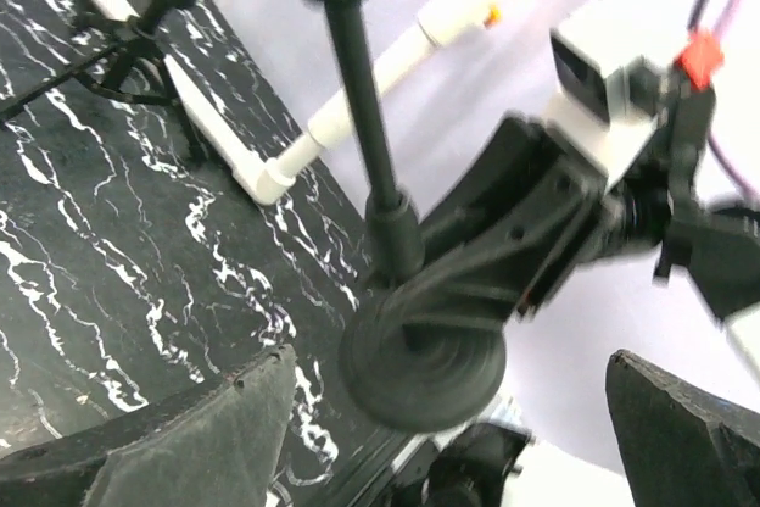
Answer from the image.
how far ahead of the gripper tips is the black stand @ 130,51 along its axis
35.1 cm
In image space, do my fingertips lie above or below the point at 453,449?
above
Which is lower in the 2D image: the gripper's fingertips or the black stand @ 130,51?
the gripper's fingertips
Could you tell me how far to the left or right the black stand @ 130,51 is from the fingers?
26.9 cm left
